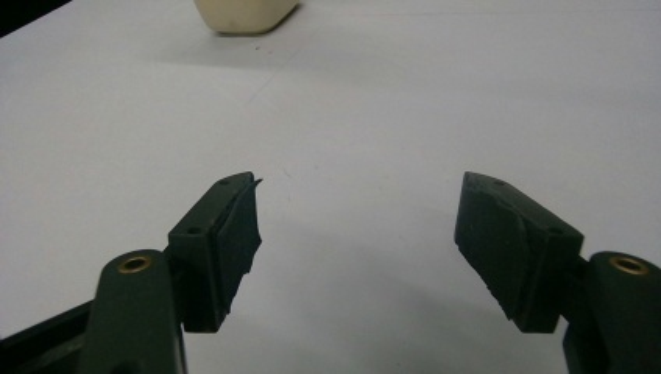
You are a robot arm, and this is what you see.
**Question:** I'm wondering how far the surface at <346, 200> is from the surface at <89, 72>.
**Answer:** 31.8 centimetres or so.

**Question:** Which is the more faraway one, the surface at <346, 200> or the surface at <56, 36>?
**Answer:** That's the surface at <56, 36>.

**Question:** Work out how far the surface at <89, 72> is from the camera's viewpoint.
**Answer:** 32.7 centimetres from the camera.

